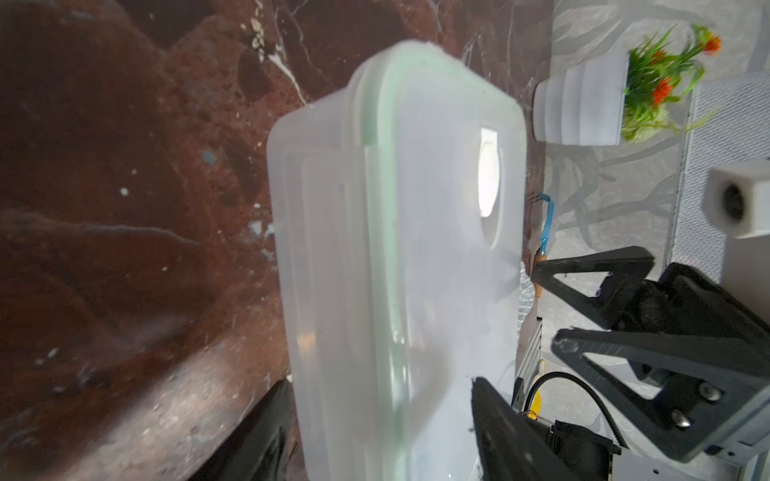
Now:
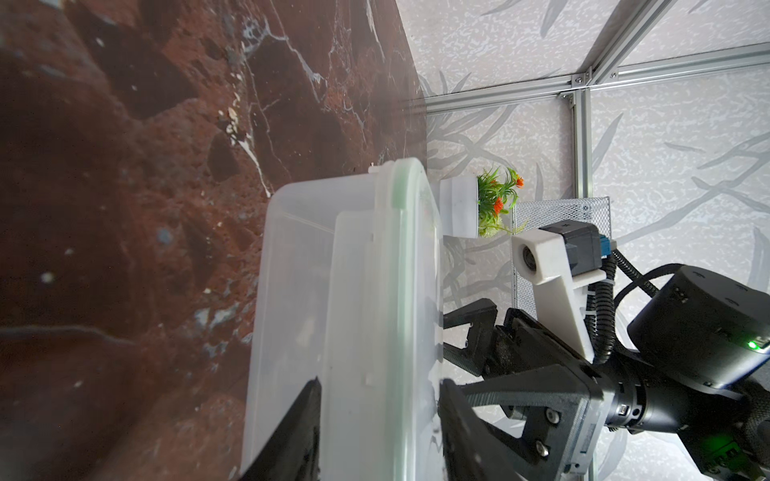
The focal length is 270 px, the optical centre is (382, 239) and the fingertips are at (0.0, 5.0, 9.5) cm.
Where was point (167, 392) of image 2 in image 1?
[235, 282]
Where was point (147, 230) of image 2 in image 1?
[192, 152]
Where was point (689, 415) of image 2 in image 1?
out of view
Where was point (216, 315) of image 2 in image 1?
[269, 226]
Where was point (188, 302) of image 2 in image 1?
[240, 214]
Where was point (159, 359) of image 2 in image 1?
[224, 258]
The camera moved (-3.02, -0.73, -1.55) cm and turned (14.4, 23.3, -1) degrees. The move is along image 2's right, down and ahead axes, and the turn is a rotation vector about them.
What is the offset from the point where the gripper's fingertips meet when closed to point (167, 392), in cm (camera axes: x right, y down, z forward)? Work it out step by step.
In image 1: (235, 282)
Lens distortion: small
With the camera's turn undone = (235, 282) rotated by (-14.4, -23.3, 1) degrees = (5, 390)
Shift in x = 5 - 167 = -162 px
Pixels from centre = 5 - 382 = -377 px
Depth = (focal length * move right - pixels from centre * move ahead) / shift = (270 * (-3.02) - (-377) * (-1.55)) / (-162) = (-815.4 - 584.35) / (-162) = -1399.75 / (-162) = 8.6 cm
Right of the camera ≈ -6.9 cm
Down from the camera ≈ 4.6 cm
From the fingertips = (right, down, depth) - fingertips = (-6.9, 4.6, 8.6) - (0.0, 5.0, 9.5) = (-6.9, -0.4, -0.9) cm
Between the fingers? no
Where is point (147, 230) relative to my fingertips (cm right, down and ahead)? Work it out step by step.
In image 1: (192, 152)
Lens distortion: small
With the camera's turn undone = (192, 152) rotated by (-14.4, -23.3, 1) degrees = (-27, 192)
Shift in x = -27 - 147 = -174 px
Pixels from centre = -27 - 382 = -409 px
Depth = (focal length * move right - pixels from centre * move ahead) / shift = (270 * (-3.02) - (-409) * (-1.55)) / (-174) = (-815.4 - 633.95) / (-174) = -1449.35 / (-174) = 8.3 cm
Right of the camera = (x - centre x) * depth / focal length = (147 - 382) * 8.3 / 270 = -7.2 cm
Down from the camera = (y - centre y) * depth / focal length = (230 - 239) * 8.3 / 270 = -0.3 cm
From the fingertips = (right, down, depth) - fingertips = (-7.2, -0.3, 8.3) - (0.0, 5.0, 9.5) = (-7.2, -5.3, -1.2) cm
Between the fingers? no
